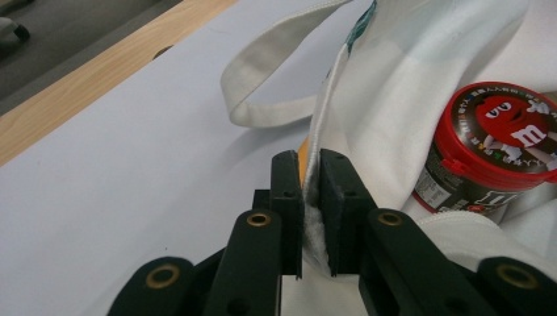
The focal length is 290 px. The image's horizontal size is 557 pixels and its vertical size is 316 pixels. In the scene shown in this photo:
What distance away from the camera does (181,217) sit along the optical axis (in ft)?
0.715

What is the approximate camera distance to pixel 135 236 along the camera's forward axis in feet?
0.700

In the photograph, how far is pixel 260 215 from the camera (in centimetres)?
7.4

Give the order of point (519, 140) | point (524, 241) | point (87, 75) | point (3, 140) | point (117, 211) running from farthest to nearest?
point (87, 75) > point (3, 140) > point (117, 211) > point (524, 241) > point (519, 140)

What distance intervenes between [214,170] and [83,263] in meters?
0.116

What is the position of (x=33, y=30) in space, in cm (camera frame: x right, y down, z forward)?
(-120.4, -62.2, 139.0)

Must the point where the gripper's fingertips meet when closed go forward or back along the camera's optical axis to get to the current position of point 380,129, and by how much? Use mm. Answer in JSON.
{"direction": "forward", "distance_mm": 53}

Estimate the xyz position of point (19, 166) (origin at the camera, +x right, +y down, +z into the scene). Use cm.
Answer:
(-23.3, 0.8, 25.4)

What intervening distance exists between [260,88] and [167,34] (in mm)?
177

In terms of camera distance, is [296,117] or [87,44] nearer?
[296,117]

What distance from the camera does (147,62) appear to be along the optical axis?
1.115 ft

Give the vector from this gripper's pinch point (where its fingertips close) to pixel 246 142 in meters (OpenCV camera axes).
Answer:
(-0.038, -0.020, 0.134)

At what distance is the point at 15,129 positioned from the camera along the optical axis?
30.2cm

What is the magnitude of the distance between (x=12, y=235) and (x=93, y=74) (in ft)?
0.648

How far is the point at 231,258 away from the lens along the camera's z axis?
0.059 metres

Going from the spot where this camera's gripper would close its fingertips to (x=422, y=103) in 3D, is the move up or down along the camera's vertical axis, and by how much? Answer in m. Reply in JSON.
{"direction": "up", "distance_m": 0.039}

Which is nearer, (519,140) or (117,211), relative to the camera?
(519,140)

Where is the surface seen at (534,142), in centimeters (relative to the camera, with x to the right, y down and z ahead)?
(13.0, -0.8, 14.4)

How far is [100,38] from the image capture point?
1327mm

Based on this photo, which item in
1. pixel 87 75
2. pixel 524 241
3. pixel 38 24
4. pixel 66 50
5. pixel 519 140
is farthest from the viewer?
pixel 38 24

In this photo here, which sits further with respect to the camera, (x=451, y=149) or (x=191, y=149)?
(x=191, y=149)

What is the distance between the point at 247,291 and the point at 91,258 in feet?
0.690

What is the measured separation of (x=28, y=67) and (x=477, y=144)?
1.695 metres

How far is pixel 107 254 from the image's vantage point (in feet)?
0.682

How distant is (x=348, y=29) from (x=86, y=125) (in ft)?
0.941

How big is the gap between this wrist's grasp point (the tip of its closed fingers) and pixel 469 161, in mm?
96

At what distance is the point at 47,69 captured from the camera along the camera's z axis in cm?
124.7
